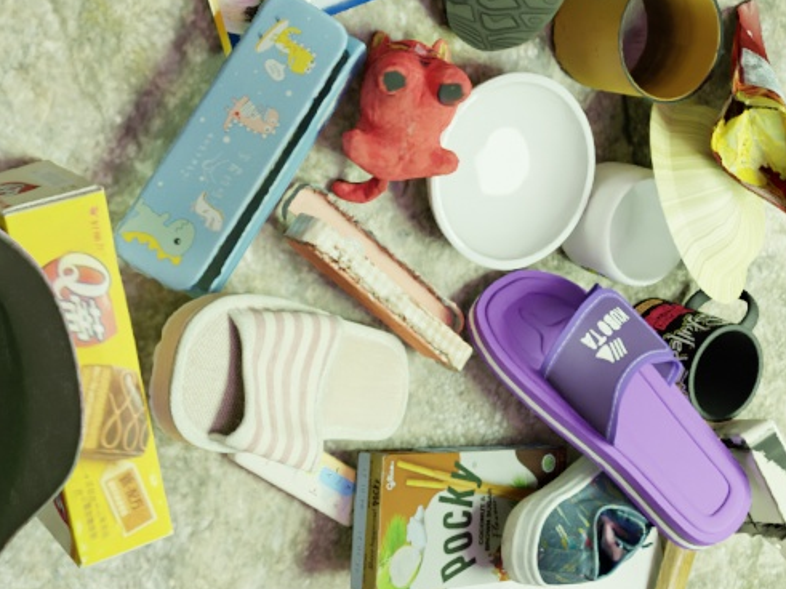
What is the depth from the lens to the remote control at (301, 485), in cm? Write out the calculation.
Opposite edges: (231, 455), (351, 524)
Real span across the line of sight ≈ 10.1 cm
Span in the image = √((351 - 231)² + (524 - 455)²) = 138 px
Focal length ≈ 1470 px
Distance = focal length · real span / span in the image = 1470 · 10.1 / 138 = 107.6 cm
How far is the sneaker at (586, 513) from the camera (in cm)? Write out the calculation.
Opposite edges: (509, 579), (617, 487)
Real span across the line of sight ≈ 11.3 cm
Span in the image = √((617 - 509)² + (579 - 487)²) = 142 px
Distance = focal length · real span / span in the image = 1470 · 11.3 / 142 = 117.0 cm
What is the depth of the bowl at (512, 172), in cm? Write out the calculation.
Opposite edges: (511, 72), (511, 271)
Real span across the line of sight ≈ 15.1 cm
Span in the image = 271 - 72 = 199 px
Distance = focal length · real span / span in the image = 1470 · 15.1 / 199 = 111.5 cm
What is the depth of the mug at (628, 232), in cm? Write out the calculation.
Opposite edges: (620, 162), (620, 284)
Real span across the line of sight ≈ 9.9 cm
Span in the image = 284 - 162 = 122 px
Distance = focal length · real span / span in the image = 1470 · 9.9 / 122 = 119.3 cm
